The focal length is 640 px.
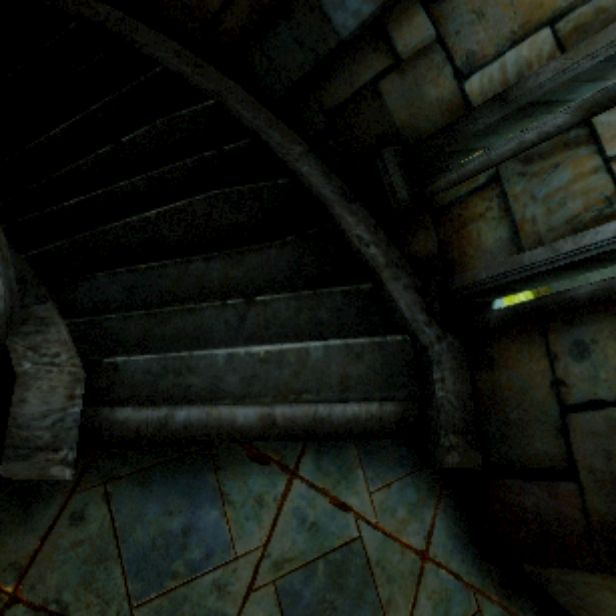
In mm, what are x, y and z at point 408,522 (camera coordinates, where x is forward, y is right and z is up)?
(3799, 551, -1124)

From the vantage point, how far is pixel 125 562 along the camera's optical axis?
294cm

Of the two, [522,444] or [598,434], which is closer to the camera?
[598,434]

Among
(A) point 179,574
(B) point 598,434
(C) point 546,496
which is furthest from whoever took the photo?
(C) point 546,496

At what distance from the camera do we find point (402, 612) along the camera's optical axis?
144 inches

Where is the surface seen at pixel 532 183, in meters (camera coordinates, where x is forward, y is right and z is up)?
(3.51, 1.25, 0.71)

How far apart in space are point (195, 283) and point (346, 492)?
140 centimetres

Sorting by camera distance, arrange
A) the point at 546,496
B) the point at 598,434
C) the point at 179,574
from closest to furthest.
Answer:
the point at 179,574 → the point at 598,434 → the point at 546,496

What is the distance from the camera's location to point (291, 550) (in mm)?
3378

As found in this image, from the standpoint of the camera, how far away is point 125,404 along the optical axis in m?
3.00

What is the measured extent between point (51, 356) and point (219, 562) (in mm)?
1216

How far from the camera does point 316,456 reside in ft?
11.7

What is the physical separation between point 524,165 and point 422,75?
91cm

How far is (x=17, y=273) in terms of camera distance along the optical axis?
3.26 meters

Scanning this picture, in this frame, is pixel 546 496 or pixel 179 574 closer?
pixel 179 574

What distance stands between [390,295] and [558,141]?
54.8 inches

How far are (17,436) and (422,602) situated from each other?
2320mm

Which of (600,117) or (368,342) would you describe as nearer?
(600,117)

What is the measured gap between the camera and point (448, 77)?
375 cm

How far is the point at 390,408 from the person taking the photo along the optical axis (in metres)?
3.80

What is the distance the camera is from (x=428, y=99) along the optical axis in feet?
12.8

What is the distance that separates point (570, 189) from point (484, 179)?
0.56 m

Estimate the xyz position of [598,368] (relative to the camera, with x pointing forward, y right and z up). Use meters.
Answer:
(3.29, 1.44, -0.26)
